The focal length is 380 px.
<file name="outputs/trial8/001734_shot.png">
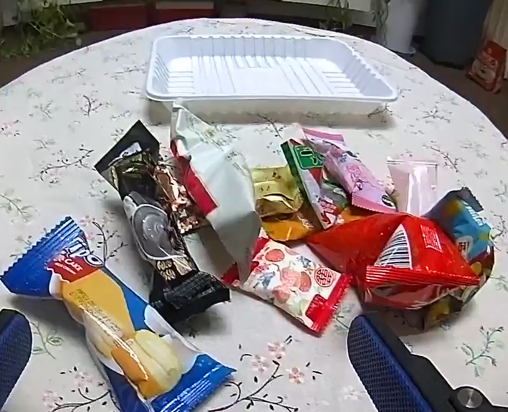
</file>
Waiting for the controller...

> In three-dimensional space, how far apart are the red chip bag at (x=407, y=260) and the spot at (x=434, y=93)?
Taking depth into account, the red chip bag at (x=407, y=260) and the spot at (x=434, y=93) are 47.4 cm apart.
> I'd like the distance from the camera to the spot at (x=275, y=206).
In camera coordinates, the spot at (x=275, y=206) has a depth of 28.9 cm.
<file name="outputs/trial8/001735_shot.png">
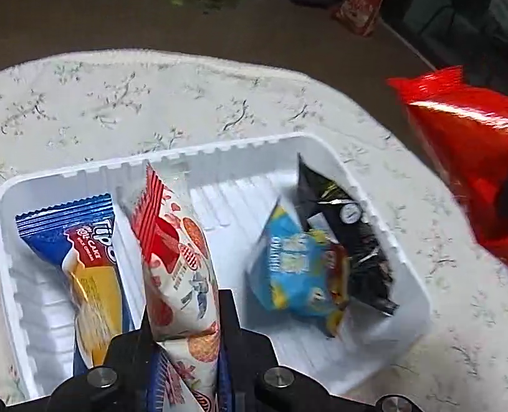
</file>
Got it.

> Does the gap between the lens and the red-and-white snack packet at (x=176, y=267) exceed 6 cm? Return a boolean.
True
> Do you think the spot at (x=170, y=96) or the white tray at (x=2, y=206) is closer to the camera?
Of the spot at (x=170, y=96) and the white tray at (x=2, y=206), the one in front from the camera's view is the white tray at (x=2, y=206).
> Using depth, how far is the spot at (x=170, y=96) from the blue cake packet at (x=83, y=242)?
The segment joining the spot at (x=170, y=96) and the blue cake packet at (x=83, y=242) has a length of 23.2 cm.
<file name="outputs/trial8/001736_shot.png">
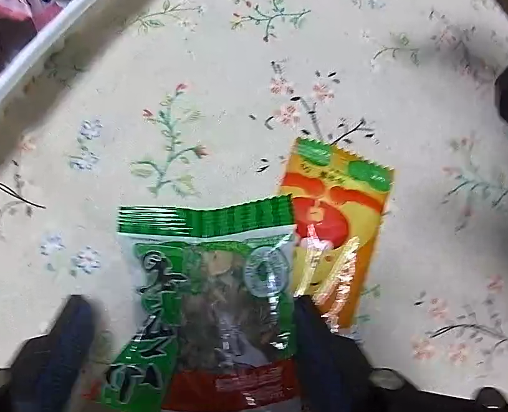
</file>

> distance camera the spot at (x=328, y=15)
The photo places the spot at (x=328, y=15) at a depth of 20.3 cm.
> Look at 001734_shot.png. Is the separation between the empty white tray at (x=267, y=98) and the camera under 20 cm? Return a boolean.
False
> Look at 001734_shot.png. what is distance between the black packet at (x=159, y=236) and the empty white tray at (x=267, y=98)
The empty white tray at (x=267, y=98) lies at a distance from the black packet at (x=159, y=236) of about 24.0 cm.
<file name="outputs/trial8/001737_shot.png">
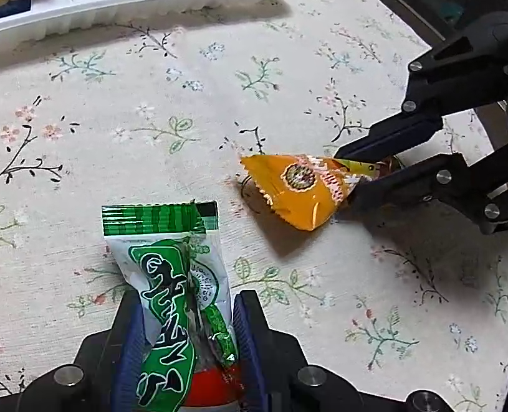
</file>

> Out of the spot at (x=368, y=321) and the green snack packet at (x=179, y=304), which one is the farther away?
Of the spot at (x=368, y=321) and the green snack packet at (x=179, y=304), the camera is farther from the spot at (x=368, y=321).
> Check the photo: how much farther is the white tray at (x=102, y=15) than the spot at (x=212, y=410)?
From the viewpoint, the white tray at (x=102, y=15) is farther than the spot at (x=212, y=410) by approximately 10.1 cm.
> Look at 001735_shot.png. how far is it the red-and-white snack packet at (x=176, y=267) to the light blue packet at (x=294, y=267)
A string stretched from the red-and-white snack packet at (x=176, y=267) to the light blue packet at (x=294, y=267) would measure 16.3 cm.
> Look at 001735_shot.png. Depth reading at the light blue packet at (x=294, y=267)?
From where the picture was taken, the light blue packet at (x=294, y=267) is about 24.3 cm away.
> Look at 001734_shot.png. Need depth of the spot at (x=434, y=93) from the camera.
The camera's distance to the spot at (x=434, y=93) comes out to 57.0 cm.
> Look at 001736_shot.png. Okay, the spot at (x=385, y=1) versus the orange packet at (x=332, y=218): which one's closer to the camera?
For the spot at (x=385, y=1) versus the orange packet at (x=332, y=218), closer to the camera is the orange packet at (x=332, y=218).
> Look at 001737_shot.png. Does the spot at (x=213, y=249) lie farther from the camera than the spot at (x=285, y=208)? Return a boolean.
False
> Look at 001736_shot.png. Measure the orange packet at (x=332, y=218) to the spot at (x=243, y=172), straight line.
Between the orange packet at (x=332, y=218) and the spot at (x=243, y=172), the distance is 4.4 cm.
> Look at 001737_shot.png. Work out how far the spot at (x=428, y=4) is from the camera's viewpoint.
Relative to the camera, the spot at (x=428, y=4) sits at a depth of 231.9 cm.
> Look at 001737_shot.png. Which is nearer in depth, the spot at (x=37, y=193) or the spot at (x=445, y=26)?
Comparing how far the spot at (x=37, y=193) and the spot at (x=445, y=26) are from the camera, the nearer is the spot at (x=37, y=193).
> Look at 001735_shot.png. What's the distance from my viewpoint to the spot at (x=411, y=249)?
Measured from the camera, the spot at (x=411, y=249) is 39.3 cm away.
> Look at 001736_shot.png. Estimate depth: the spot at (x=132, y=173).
Along the camera's viewing axis, the spot at (x=132, y=173) is 15.6 cm out.
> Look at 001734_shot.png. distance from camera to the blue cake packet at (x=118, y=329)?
The estimated depth of the blue cake packet at (x=118, y=329) from the camera is 18.6 cm.
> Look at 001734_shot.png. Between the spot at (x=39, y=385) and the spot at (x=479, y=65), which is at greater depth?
Given the spot at (x=39, y=385) and the spot at (x=479, y=65), the farther one from the lens is the spot at (x=479, y=65).
